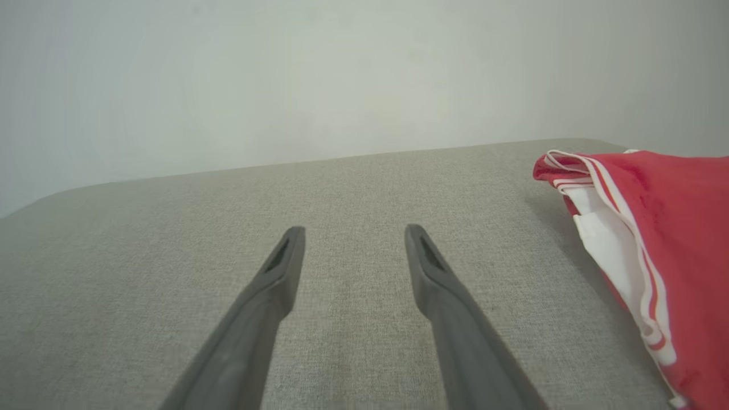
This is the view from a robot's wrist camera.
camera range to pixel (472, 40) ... 19.5 inches
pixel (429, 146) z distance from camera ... 23.8 inches
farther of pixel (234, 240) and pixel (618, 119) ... pixel (618, 119)
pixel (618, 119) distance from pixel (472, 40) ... 13.7 inches
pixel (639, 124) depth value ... 21.7 inches
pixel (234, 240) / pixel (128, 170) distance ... 24.6 inches
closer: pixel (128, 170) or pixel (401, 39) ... pixel (401, 39)
